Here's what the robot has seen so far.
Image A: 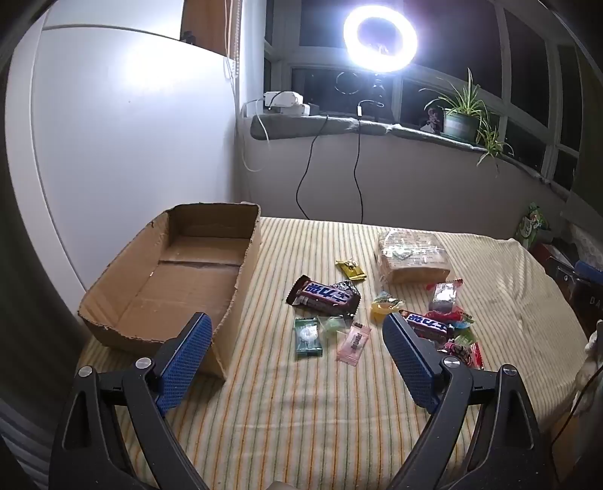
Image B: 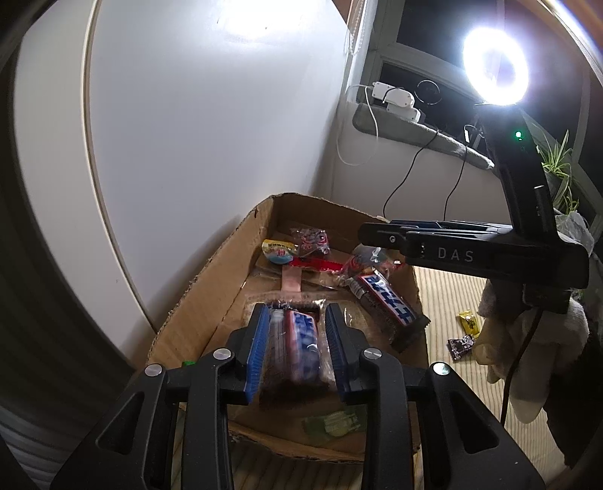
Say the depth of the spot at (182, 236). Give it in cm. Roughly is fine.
approx. 18 centimetres
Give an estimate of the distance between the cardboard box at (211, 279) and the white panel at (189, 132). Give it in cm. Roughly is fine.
approx. 11 centimetres
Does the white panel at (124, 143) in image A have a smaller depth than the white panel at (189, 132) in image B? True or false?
false
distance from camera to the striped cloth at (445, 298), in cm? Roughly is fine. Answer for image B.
approx. 27 centimetres
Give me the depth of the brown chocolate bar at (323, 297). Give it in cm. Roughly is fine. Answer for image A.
approx. 25 centimetres
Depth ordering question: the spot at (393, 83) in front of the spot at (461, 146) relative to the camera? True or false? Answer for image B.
false
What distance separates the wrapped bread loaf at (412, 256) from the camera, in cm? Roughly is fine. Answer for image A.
approx. 30 centimetres
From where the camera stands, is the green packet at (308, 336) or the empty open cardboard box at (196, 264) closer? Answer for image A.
the green packet
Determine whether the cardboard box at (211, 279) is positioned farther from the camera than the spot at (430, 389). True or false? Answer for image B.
true
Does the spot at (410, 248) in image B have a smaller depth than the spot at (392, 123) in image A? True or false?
true
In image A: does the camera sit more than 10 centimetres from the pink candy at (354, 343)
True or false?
true
